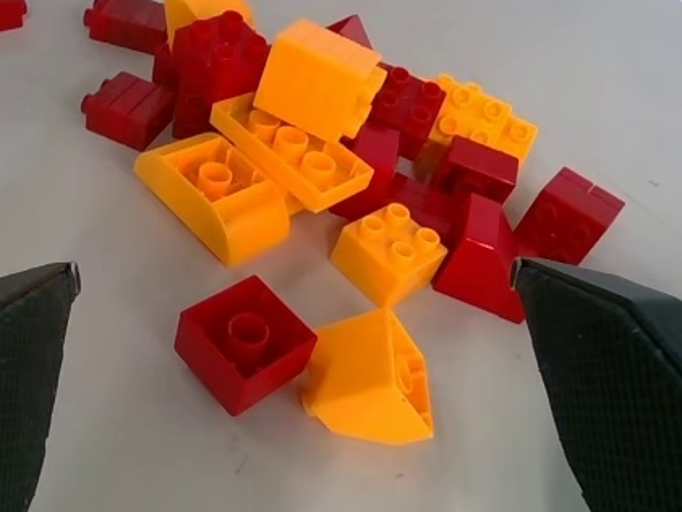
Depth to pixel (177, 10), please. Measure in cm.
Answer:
About 26.0cm.
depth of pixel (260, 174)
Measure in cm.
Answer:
About 22.8cm.
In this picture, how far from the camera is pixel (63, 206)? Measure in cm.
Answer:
About 22.5cm.
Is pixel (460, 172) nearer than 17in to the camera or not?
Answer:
Yes.
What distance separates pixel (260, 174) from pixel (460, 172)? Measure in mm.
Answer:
About 83mm.
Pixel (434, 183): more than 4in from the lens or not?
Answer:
Yes.
